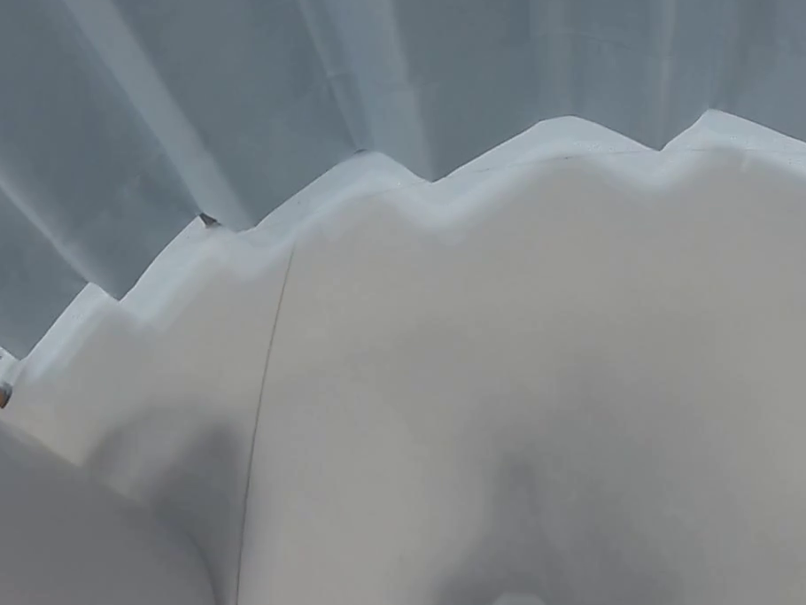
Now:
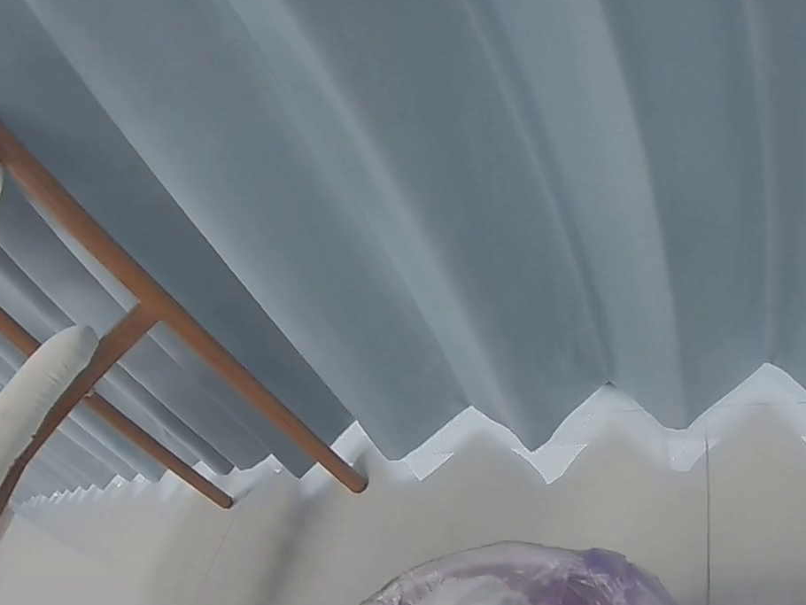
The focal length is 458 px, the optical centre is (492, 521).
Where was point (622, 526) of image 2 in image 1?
[193, 350]
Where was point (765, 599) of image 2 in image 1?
[322, 378]
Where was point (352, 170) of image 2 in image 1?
out of view
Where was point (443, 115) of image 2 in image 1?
out of view
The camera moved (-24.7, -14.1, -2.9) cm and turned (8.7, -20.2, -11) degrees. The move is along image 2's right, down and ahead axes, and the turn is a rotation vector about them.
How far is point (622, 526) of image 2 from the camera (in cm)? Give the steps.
Same point in image 1: (193, 350)
Lens distortion: too large to triangulate
Depth ~ 49.6 cm
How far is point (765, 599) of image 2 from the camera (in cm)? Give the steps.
Same point in image 1: (322, 378)
Lens distortion: too large to triangulate
Depth ~ 39.3 cm
